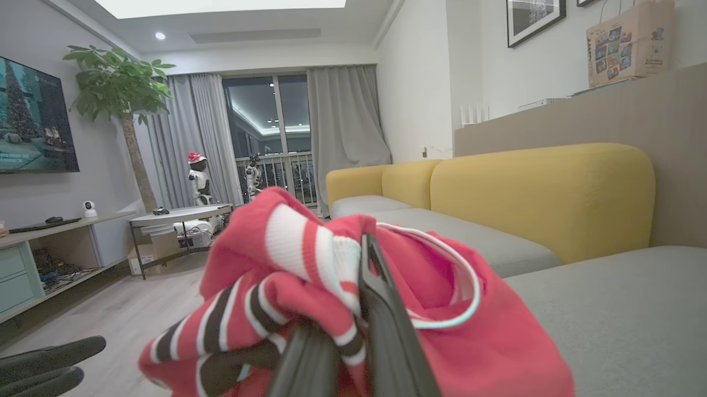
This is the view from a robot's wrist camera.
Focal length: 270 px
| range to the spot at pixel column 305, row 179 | 4.1 metres |
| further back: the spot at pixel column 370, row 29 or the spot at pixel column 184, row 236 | the spot at pixel column 370, row 29 |
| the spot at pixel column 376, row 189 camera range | 3.1 metres |
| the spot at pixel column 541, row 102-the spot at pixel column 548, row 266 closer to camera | the spot at pixel column 548, row 266 |
